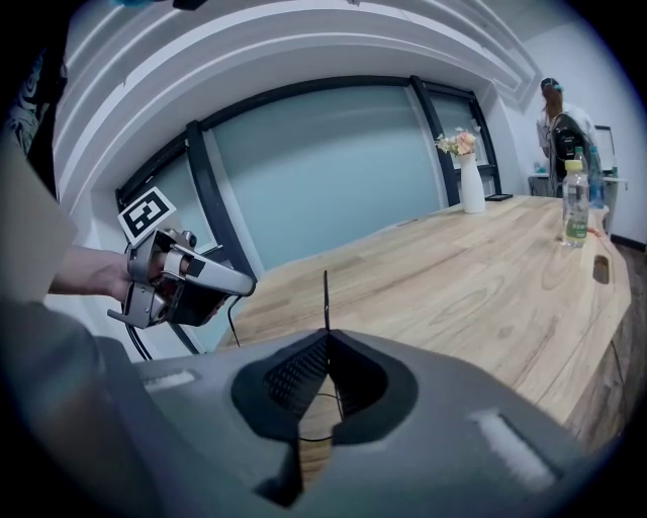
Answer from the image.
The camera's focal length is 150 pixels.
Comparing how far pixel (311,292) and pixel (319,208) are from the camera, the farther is pixel (319,208).
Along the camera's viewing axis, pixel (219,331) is 1131 mm out.
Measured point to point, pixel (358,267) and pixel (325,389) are 305 mm apart.
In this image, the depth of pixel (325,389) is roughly 143 mm.
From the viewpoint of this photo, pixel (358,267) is 409 mm away.
